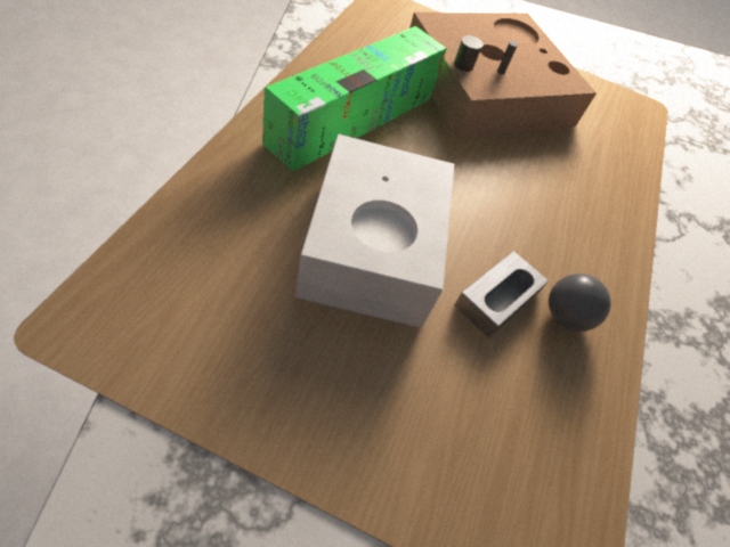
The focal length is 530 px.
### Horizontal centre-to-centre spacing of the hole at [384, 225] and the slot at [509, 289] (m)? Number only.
0.106

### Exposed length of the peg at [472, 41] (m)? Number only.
0.025

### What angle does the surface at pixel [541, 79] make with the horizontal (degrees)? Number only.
0

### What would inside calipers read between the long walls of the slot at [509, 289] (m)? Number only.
0.018

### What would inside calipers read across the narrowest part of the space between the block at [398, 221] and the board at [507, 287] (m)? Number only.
0.023

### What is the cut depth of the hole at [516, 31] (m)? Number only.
0.006

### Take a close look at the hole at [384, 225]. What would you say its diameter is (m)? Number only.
0.048

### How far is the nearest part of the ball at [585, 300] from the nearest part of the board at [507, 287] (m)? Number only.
0.005

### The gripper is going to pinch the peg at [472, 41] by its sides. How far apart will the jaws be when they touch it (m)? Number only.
0.021

